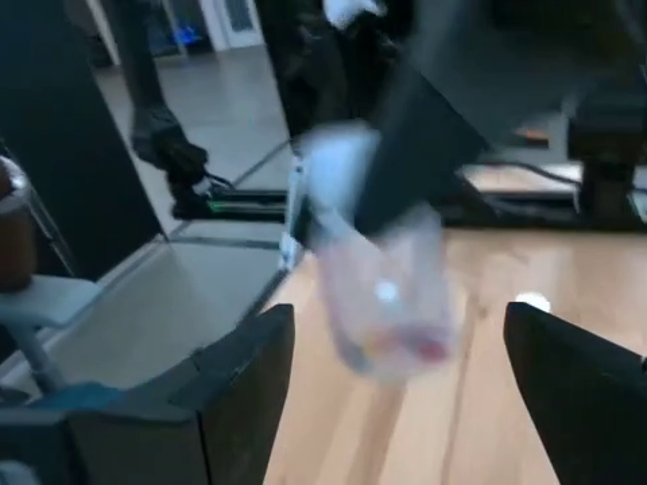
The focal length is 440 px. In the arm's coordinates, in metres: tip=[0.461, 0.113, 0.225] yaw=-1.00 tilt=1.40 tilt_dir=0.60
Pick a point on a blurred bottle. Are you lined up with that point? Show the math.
Blurred bottle: pixel (379, 299)
Spot straight below the gripper: (398, 318)
Offset right in the picture ≈ -0.005 m
Offset up in the picture ≈ 0.005 m
Picture right, in the arm's axes = (cos(yaw), sin(yaw)) = (cos(-1.00), sin(-1.00)) = (0.540, -0.841)
Picture up, in the arm's axes = (-sin(yaw), cos(yaw)) = (0.841, 0.540)
Move = offset right × picture right + offset up × picture up = -0.005 × (0.540, -0.841) + 0.005 × (0.841, 0.540) = (0.002, 0.007) m
Target = tip + move = (0.461, 0.113) + (0.002, 0.007) = (0.463, 0.120) m
Length of the move = √(0.002² + 0.007²) = 0.007 m
Lined up (within 0.02 m)? 0.007 < 0.02, so yes
